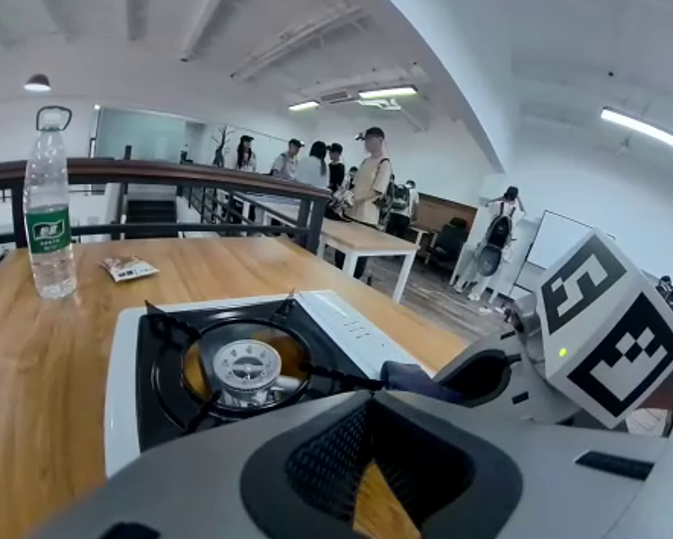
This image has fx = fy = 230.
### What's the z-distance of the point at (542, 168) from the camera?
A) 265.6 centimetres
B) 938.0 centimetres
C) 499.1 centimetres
A

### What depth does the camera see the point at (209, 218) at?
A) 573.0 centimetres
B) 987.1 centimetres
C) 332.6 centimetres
C

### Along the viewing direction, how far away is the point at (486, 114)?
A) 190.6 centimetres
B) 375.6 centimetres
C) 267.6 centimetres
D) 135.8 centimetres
A

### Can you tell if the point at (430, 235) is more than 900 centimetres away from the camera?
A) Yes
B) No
B

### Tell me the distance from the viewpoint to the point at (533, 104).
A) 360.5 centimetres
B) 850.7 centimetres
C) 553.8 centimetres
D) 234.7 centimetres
D

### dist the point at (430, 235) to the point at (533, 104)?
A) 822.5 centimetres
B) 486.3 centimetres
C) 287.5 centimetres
C

